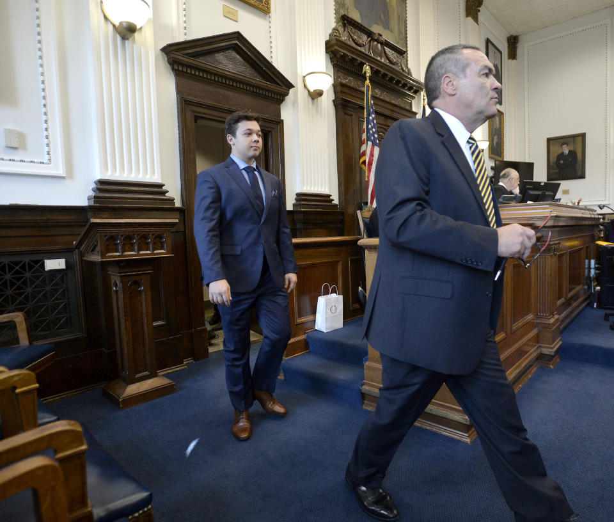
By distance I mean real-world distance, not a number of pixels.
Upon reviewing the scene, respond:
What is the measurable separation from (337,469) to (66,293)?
2.20 metres

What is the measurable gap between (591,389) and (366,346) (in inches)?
57.6

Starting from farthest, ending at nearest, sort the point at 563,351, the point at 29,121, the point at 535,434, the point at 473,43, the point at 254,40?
the point at 473,43
the point at 254,40
the point at 563,351
the point at 29,121
the point at 535,434

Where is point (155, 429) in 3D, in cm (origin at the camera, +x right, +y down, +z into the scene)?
(-87, 96, 233)

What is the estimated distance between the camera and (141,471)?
1922 mm

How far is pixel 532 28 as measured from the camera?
9297mm

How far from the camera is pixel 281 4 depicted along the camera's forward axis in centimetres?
430

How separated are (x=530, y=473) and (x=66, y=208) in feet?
9.81

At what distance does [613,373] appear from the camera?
292cm

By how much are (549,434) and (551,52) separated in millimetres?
9983

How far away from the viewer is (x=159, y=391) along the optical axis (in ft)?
9.12

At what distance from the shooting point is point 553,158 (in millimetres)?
9188

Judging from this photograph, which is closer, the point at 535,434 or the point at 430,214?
the point at 430,214

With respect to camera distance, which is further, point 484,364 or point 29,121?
point 29,121

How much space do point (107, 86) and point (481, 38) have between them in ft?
26.2

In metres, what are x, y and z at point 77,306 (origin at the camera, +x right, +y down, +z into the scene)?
(-1.64, 0.32, 2.92)

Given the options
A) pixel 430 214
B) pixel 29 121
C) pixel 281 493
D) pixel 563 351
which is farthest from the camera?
pixel 563 351

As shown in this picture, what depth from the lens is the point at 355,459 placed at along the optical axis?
61.4 inches

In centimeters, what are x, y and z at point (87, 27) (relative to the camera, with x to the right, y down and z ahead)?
(-154, -164, 287)

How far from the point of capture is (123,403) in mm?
2607

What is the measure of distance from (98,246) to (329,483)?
1.94m

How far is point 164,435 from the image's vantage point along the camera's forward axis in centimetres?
226
